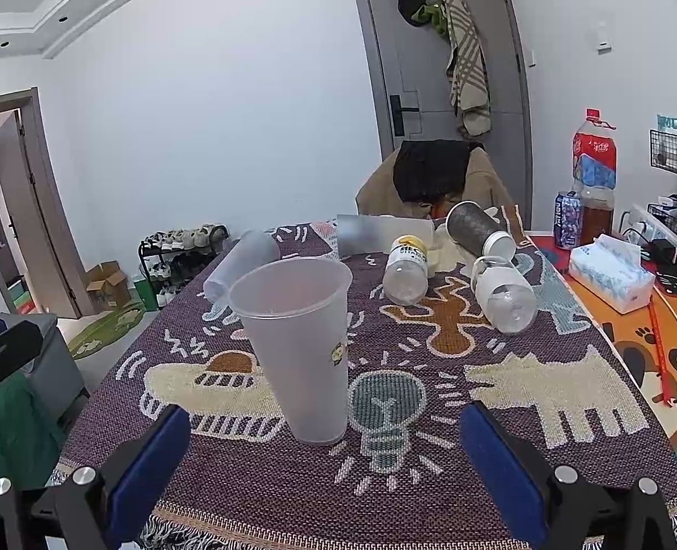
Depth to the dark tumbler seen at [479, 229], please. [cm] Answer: roughly 56.6 centimetres
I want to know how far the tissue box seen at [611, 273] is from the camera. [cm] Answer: roughly 39.3 centimetres
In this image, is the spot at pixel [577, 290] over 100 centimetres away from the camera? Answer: no
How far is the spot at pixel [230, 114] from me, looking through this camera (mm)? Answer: roughly 1851 millimetres
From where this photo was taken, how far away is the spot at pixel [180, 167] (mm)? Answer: roughly 2023 millimetres
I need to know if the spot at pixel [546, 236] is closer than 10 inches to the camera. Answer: no
